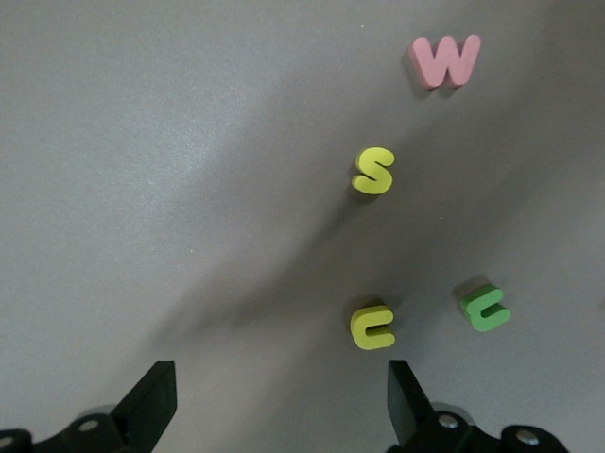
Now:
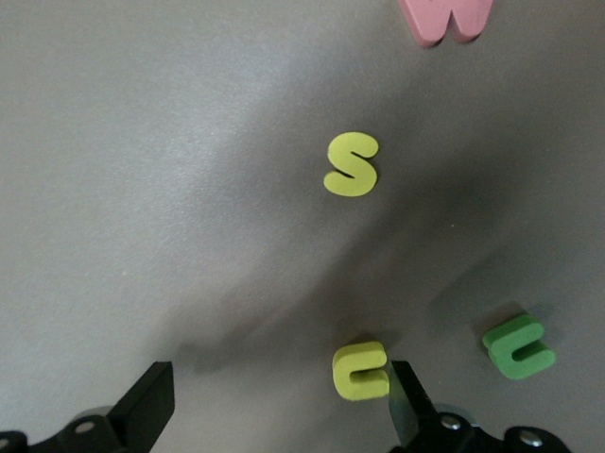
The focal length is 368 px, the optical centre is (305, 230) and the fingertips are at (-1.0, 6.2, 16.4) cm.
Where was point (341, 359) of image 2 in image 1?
[359, 318]
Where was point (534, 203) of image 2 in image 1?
[501, 204]
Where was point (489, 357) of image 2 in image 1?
[464, 315]
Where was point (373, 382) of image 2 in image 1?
[382, 335]
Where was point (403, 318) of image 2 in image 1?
[404, 287]
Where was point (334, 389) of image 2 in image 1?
[352, 341]
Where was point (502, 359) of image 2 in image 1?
[474, 316]
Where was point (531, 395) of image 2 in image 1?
[494, 343]
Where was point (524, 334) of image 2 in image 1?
[489, 297]
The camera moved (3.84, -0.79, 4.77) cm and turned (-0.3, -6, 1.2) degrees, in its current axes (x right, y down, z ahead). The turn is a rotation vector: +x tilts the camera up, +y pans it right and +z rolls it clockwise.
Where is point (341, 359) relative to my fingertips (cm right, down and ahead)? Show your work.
Same point in image 1: (359, 318)
Lens distortion: small
Corrected for the turn = (359, 318) rotated by (0.3, 6, -1.2) degrees = (401, 316)
Parallax in x = 401 - 341 = 60 px
Pixels from centre = 401 - 305 = 96 px
Depth = (focal length × move right - pixels from centre × move ahead) / parallax = (368 × 3.84 - 96 × 4.77) / 60 = (1413.12 - 457.92) / 60 = 955.2 / 60 = 15.9 cm
Right of the camera = (x - centre x) × depth / focal length = (341 - 305) × 15.9 / 368 = 1.6 cm
Down from the camera = (y - centre y) × depth / focal length = (359 - 230) × 15.9 / 368 = 5.6 cm
From the fingertips = (right, down, depth) - fingertips = (1.6, 5.6, 15.9) - (-1.0, 6.2, 16.4) = (2.6, -0.6, -0.5) cm
Between the fingers? maybe
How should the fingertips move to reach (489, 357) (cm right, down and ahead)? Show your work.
Same point in image 1: (464, 315)
Lens distortion: small
Corrected for the turn = (464, 315) rotated by (0.3, 6, -1.2) degrees = (514, 314)
Parallax in y = 314 - 357 = -43 px
Pixels from centre = 314 - 230 = 84 px
Depth = (focal length × move down - pixels from centre × move ahead) / parallax = (368 × (-0.79) - 84 × 4.77) / (-43) = (-290.72 - 400.68) / (-43) = -691.4 / (-43) = 16.1 cm
Right of the camera = (x - centre x) × depth / focal length = (489 - 305) × 16.1 / 368 = 8.1 cm
Down from the camera = (y - centre y) × depth / focal length = (357 - 230) × 16.1 / 368 = 5.6 cm
From the fingertips = (right, down, depth) - fingertips = (8.1, 5.6, 16.1) - (-1.0, 6.2, 16.4) = (9.1, -0.6, -0.3) cm
Between the fingers? no
